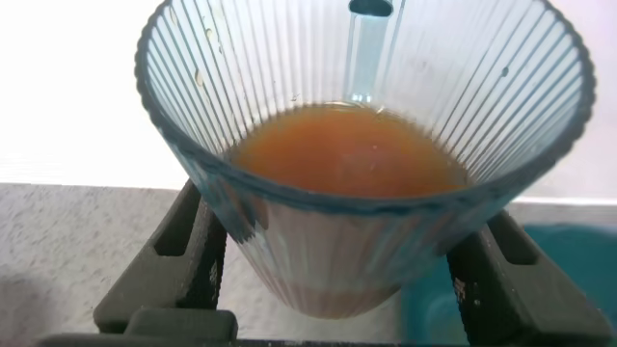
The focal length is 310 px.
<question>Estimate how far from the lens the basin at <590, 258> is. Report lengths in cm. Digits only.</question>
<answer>24.5</answer>
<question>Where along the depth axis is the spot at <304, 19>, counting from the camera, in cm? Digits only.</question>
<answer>11.7</answer>
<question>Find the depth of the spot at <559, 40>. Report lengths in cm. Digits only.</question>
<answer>8.0</answer>
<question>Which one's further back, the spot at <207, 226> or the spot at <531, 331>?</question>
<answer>spot at <207, 226></answer>
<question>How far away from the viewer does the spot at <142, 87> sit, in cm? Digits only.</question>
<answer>6.6</answer>
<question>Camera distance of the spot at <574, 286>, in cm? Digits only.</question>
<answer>7.1</answer>
